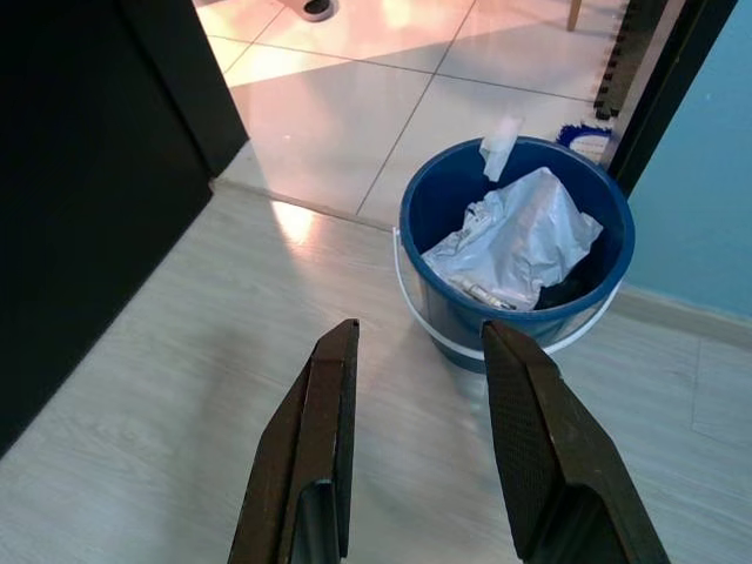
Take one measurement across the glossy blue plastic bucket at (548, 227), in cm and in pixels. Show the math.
Physical size ≈ 27.9 cm
Edges: (420, 277), (624, 199)
Apparent size = √((624 - 420)² + (277 - 199)²) = 218 px
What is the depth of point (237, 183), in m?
1.07
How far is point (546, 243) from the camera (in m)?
0.65
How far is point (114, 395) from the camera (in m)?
0.84
